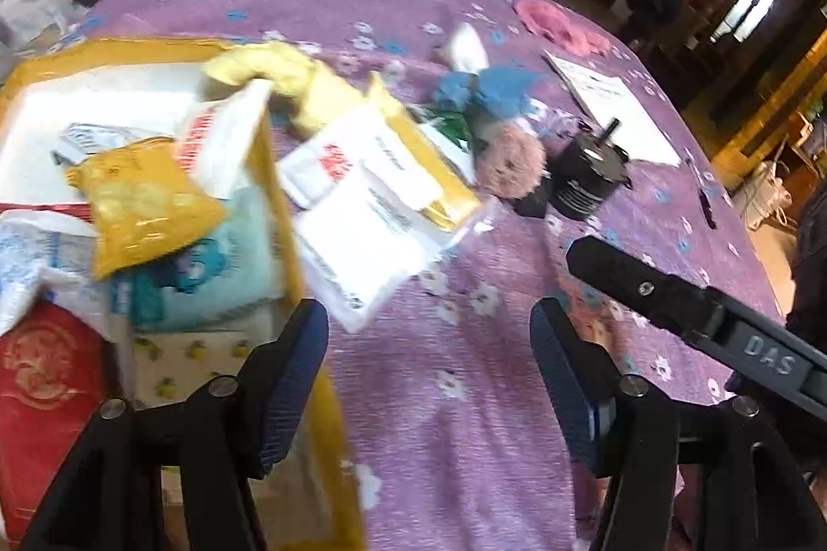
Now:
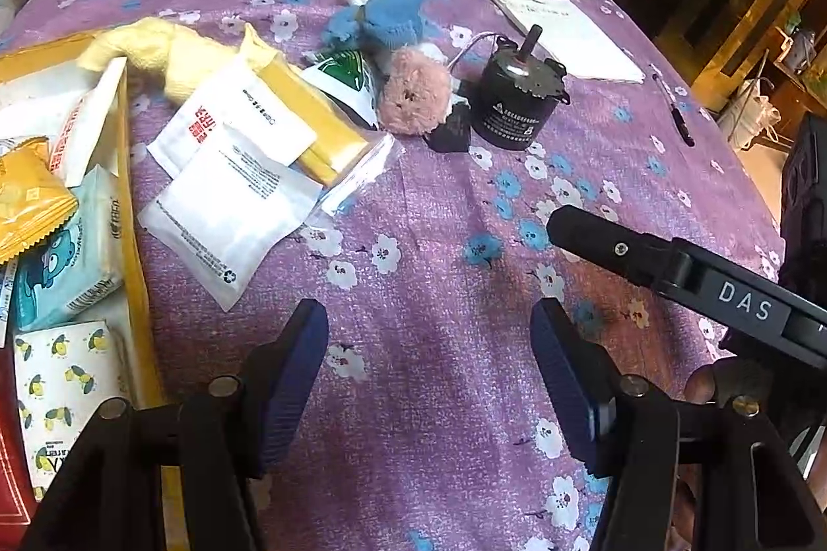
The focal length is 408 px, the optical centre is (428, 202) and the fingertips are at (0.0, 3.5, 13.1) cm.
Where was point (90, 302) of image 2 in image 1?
[241, 314]
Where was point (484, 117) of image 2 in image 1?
[557, 189]
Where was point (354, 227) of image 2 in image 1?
[457, 272]
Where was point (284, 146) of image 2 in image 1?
[414, 195]
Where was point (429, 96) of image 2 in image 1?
[526, 168]
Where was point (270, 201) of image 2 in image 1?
[401, 243]
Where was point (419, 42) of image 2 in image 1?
[518, 117]
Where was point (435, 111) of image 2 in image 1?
[528, 182]
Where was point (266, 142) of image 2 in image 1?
[400, 190]
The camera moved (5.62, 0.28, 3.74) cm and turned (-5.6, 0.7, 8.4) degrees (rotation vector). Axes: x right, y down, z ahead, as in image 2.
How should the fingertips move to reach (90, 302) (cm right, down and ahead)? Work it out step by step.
In image 1: (241, 314)
Lens distortion: too large to triangulate
Estimated depth ~ 11.2 cm
Right of the camera ~ -13.0 cm
Down from the camera ~ 3.8 cm
From the fingertips = (right, down, depth) - fingertips = (-13.0, 3.8, 11.2) - (0.0, 3.5, 13.1) = (-13.0, 0.3, -1.9) cm
Is that point where the fingertips would close? no
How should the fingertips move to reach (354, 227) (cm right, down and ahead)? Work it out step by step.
In image 1: (457, 272)
Lens distortion: small
Without the rotation = (457, 272) rotated by (5.6, -0.7, -8.4) degrees = (459, 227)
Disparity in x = 459 - 354 = 105 px
Pixels from centre = 459 - 428 = 31 px
Depth = (focal length * move right - pixels from centre * move ahead) / disparity = (408 * 5.62 - 31 * 3.74) / 105 = (2292.96 - 115.94) / 105 = 2177.02 / 105 = 20.7 cm
Right of the camera = (x - centre x) * depth / focal length = (354 - 428) * 20.7 / 408 = -3.8 cm
Down from the camera = (y - centre y) * depth / focal length = (227 - 202) * 20.7 / 408 = 1.3 cm
From the fingertips = (right, down, depth) - fingertips = (-3.8, 1.3, 20.7) - (0.0, 3.5, 13.1) = (-3.8, -2.2, 7.6) cm
Is that point where the fingertips would close? no
